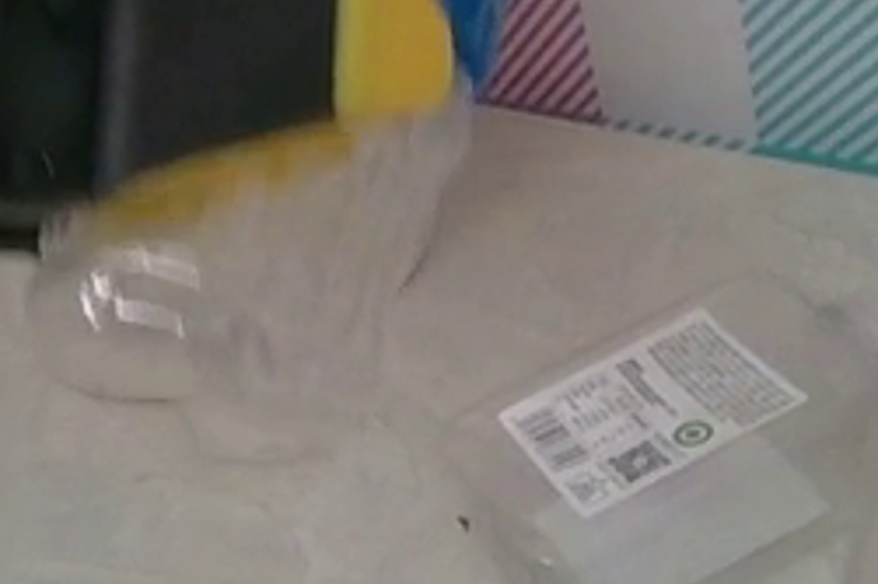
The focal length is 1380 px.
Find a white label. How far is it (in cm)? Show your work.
Position in the image: (666, 400)
Opposite edges: (539, 468), (751, 353)
Apparent size = √((751 - 539)² + (468 - 353)²) = 241 px
Physical size ≈ 8.3 cm
Distance = focal length · physical size / apparent size = 1380 · 8.3 / 241 = 47.5 cm
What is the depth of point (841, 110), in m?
0.613
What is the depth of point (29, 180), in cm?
19.4
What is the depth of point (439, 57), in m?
0.223
